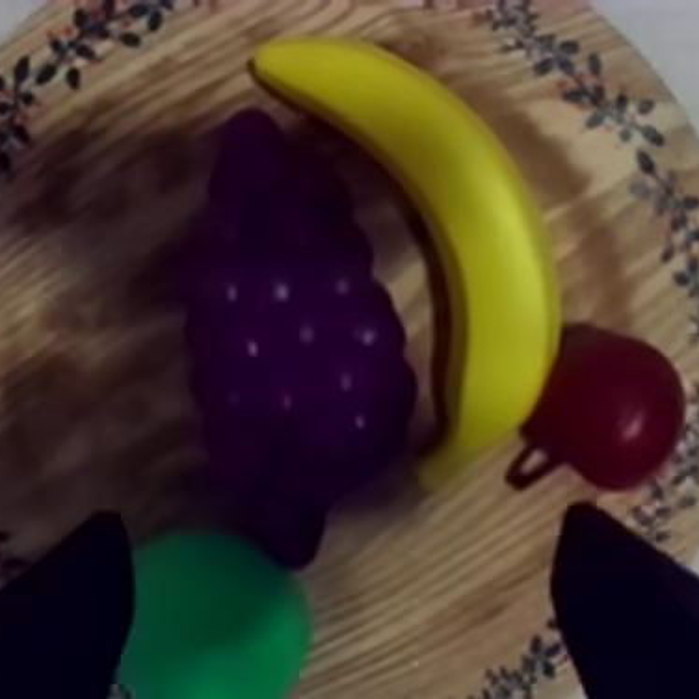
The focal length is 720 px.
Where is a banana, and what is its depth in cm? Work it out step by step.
Position in the image: (335, 77)
Endpoints: (355, 41), (514, 428)
Apparent span = √((514 − 355)² + (428 − 41)²) = 418 px
Actual span ≈ 13.5 cm
Distance from the camera = focal length × actual span / apparent span = 720 × 13.5 / 418 = 23.3 cm
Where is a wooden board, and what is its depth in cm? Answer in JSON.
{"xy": [45, 411], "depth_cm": 25.4}
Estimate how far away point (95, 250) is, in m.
0.247
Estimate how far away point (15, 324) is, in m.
0.248
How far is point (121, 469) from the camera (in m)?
0.257
